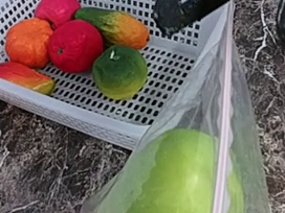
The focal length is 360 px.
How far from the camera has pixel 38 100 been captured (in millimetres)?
371

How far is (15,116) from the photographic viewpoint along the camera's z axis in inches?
19.57

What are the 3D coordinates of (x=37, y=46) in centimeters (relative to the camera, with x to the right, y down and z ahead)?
(-15.4, -8.5, 50.3)

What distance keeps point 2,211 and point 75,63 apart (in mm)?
217

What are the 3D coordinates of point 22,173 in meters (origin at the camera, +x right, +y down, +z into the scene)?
(-0.154, 0.085, 0.436)

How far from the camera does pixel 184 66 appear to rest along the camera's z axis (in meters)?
0.526

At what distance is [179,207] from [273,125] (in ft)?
1.104

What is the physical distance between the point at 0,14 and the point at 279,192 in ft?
1.540

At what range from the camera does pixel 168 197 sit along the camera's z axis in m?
0.155

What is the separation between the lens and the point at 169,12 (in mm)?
164

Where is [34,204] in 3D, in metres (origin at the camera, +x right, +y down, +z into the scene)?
(-0.132, 0.116, 0.409)

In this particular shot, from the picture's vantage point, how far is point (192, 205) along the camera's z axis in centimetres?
15.2

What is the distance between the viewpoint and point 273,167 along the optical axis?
16.10 inches

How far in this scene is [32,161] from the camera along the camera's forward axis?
0.447 meters

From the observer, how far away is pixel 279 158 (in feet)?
1.369
